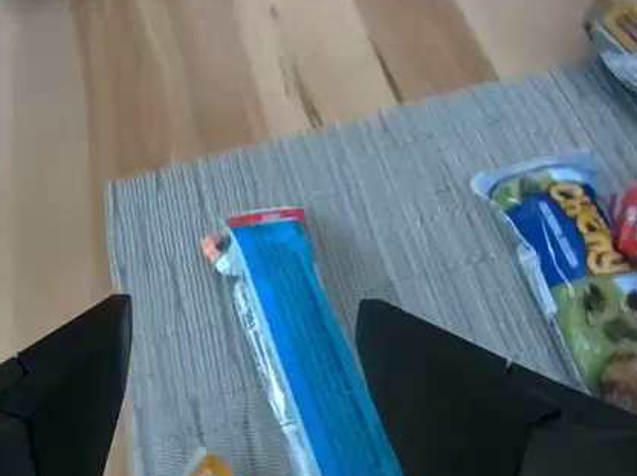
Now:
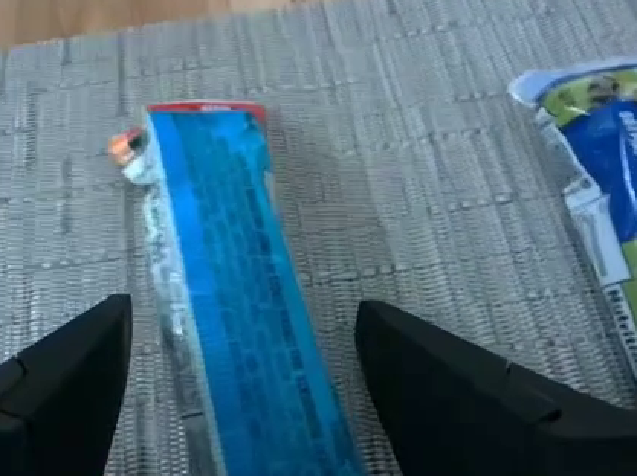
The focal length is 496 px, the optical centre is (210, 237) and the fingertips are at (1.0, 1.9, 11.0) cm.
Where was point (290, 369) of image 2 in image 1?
[343, 391]
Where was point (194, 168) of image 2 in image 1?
[266, 264]
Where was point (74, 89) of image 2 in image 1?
[167, 206]
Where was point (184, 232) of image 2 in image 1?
[266, 308]
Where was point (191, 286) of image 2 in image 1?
[276, 342]
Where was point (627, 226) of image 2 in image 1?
[552, 277]
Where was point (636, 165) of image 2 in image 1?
[552, 237]
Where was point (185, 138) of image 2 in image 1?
[257, 243]
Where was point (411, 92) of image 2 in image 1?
[405, 188]
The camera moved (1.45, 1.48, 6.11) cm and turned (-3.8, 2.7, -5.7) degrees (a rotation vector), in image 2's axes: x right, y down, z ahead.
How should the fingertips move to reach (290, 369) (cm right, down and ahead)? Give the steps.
Same point in image 1: (343, 391)
Lens distortion: small, but the point shifts too little to triangulate reliably
Estimated depth ~ 9.8 cm
Right of the camera = (x - centre x) * depth / focal length = (290 - 210) * 9.8 / 496 = 1.6 cm
Down from the camera = (y - centre y) * depth / focal length = (369 - 237) * 9.8 / 496 = 2.6 cm
Offset = (right, down, depth) - fingertips = (1.6, 2.6, 9.8) - (1.0, 1.9, 11.0) = (0.6, 0.7, -1.2) cm
Would closing now pinch that exact spot? yes
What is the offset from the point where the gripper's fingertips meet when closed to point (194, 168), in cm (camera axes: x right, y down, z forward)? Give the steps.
Same point in image 1: (266, 264)
Lens distortion: small
Without the rotation = (266, 264) rotated by (3.8, -2.7, 5.7) degrees = (241, 235)
Shift in y = 235 - 168 = 67 px
Pixels from centre = 235 - 237 = -2 px
Depth = (focal length * move down - pixels from centre * move ahead) / shift = (496 * 1.48 - (-2) * 6.11) / 67 = (734.08 - (-12.22)) / 67 = 746.3 / 67 = 11.1 cm
Right of the camera = (x - centre x) * depth / focal length = (194 - 210) * 11.1 / 496 = -0.4 cm
Down from the camera = (y - centre y) * depth / focal length = (168 - 237) * 11.1 / 496 = -1.5 cm
Offset = (right, down, depth) - fingertips = (-0.4, -1.5, 11.1) - (1.0, 1.9, 11.0) = (-1.4, -3.4, 0.1) cm
Would closing now pinch that exact spot? no
